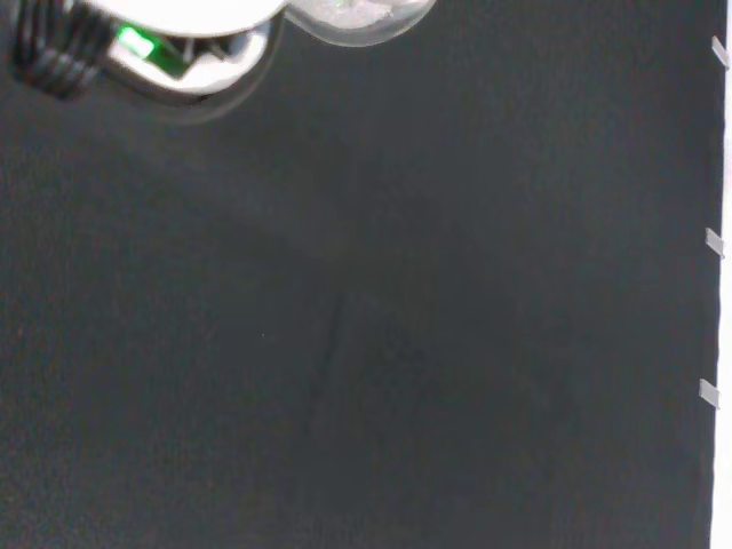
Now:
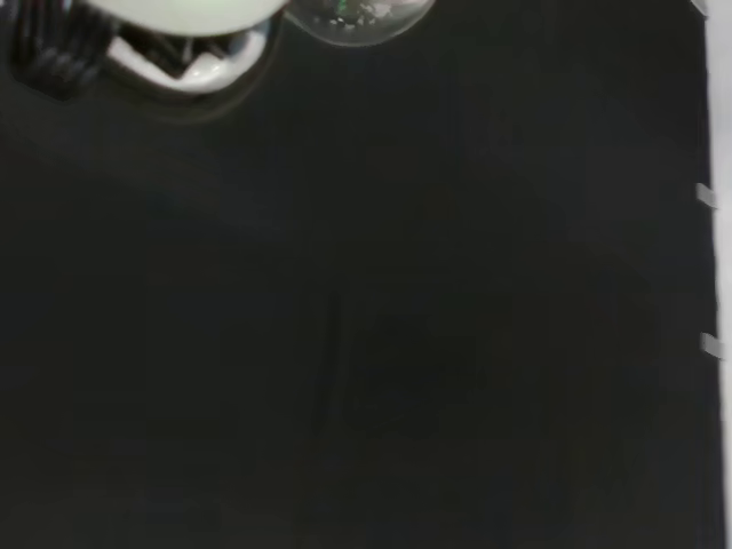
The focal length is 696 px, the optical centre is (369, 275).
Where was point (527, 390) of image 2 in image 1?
[523, 415]
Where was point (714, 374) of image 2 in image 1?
[709, 422]
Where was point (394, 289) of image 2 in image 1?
[397, 295]
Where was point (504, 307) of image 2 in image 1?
[507, 327]
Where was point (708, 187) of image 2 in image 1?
[717, 234]
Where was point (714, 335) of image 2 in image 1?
[711, 383]
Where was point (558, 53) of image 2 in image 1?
[581, 80]
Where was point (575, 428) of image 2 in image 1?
[568, 460]
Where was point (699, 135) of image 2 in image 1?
[711, 181]
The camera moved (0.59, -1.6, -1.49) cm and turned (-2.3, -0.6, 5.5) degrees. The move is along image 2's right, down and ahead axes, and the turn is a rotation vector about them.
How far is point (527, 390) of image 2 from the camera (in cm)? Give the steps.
In image 1: (523, 415)
Lens distortion: small
Without the rotation = (523, 415) rotated by (2.3, 0.6, -5.5) degrees = (541, 371)
Disparity in y = 371 - 390 = -19 px
Pixels from centre = 371 - 275 = 96 px
Depth = (focal length × move down - pixels from centre × move ahead) / disparity = (696 × (-1.6) - 96 × (-1.49)) / (-19) = (-1113.6 - (-143.04)) / (-19) = -970.56 / (-19) = 51.1 cm
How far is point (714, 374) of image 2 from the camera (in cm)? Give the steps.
In image 1: (709, 422)
Lens distortion: small
Without the rotation = (709, 422) rotated by (2.3, 0.6, -5.5) degrees = (727, 360)
Disparity in y = 360 - 374 = -14 px
Pixels from centre = 360 - 275 = 85 px
Depth = (focal length × move down - pixels from centre × move ahead) / disparity = (696 × (-1.6) - 85 × (-1.49)) / (-14) = (-1113.6 - (-126.65)) / (-14) = -986.95 / (-14) = 70.5 cm
